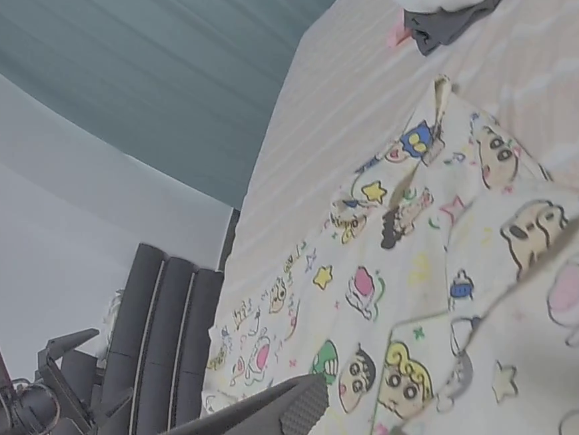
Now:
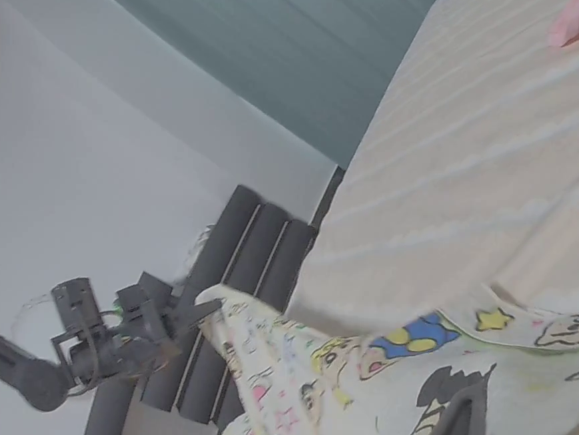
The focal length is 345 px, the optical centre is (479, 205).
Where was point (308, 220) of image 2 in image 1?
[214, 267]
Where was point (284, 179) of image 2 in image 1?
[184, 231]
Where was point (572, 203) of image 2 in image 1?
[401, 126]
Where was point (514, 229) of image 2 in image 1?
[372, 153]
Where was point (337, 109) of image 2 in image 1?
[224, 151]
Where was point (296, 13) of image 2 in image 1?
[174, 61]
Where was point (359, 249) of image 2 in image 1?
[273, 222]
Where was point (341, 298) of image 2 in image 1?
[265, 259]
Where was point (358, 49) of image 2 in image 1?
[237, 88]
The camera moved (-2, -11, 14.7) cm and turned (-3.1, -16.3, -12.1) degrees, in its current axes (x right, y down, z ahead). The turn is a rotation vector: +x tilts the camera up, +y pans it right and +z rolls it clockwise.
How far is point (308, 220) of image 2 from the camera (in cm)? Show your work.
Match in image 1: (214, 267)
Lens distortion: too large to triangulate
Depth by eye ≈ 196.5 cm
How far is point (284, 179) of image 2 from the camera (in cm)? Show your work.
Match in image 1: (184, 231)
Lens distortion: too large to triangulate
Depth by eye ≈ 189.5 cm
